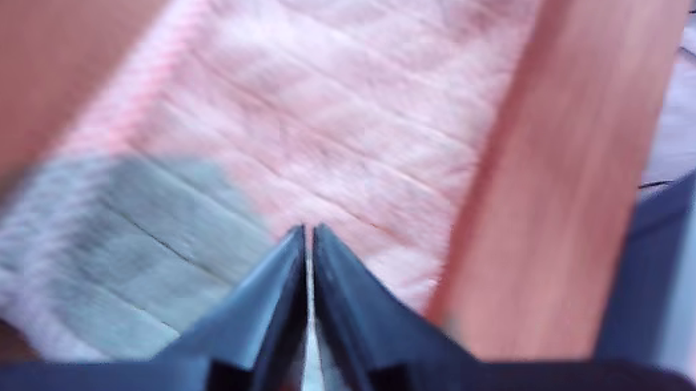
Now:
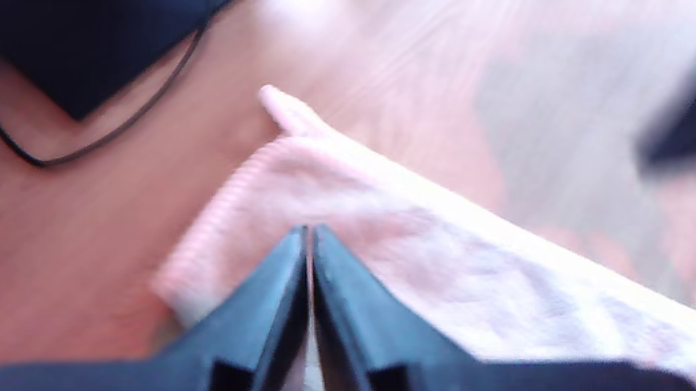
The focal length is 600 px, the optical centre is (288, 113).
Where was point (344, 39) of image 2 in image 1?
out of view
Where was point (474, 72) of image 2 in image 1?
out of view
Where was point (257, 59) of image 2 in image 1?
out of view
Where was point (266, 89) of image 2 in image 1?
out of view
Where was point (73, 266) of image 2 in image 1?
out of view
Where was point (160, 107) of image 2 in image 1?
out of view
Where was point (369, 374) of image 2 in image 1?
on the gripper
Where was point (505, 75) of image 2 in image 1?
out of view
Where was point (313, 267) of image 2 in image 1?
on the gripper
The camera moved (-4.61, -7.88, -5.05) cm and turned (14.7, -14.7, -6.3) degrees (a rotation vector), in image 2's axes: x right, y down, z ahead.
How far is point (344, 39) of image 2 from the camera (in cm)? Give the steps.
Same point in image 1: out of view, so can't triangulate
Depth: about 42.8 cm
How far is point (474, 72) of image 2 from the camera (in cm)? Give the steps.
Same point in image 1: out of view, so can't triangulate
Depth: about 39.7 cm
